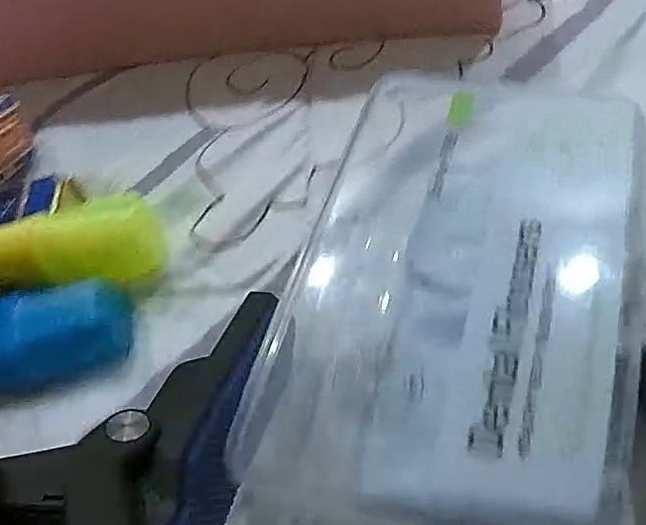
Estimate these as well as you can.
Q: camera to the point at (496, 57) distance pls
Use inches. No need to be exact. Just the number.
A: 6
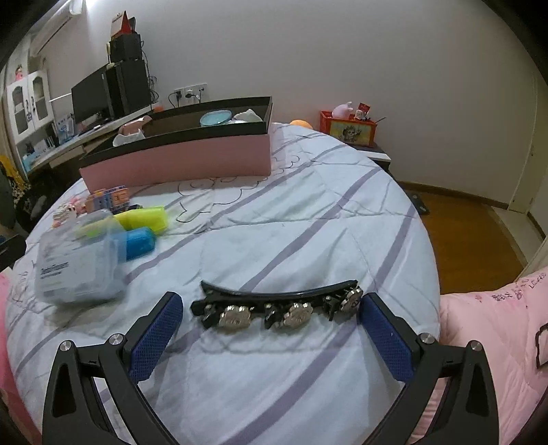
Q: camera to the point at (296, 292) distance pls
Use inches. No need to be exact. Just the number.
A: 4
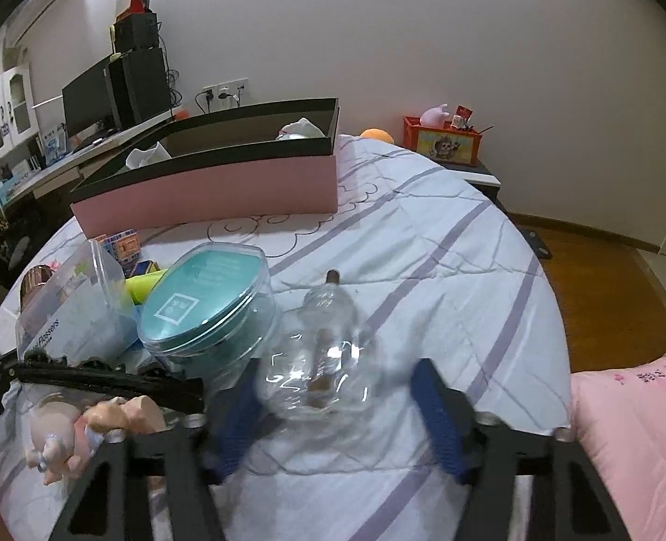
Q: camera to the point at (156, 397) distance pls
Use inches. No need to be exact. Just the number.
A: 4
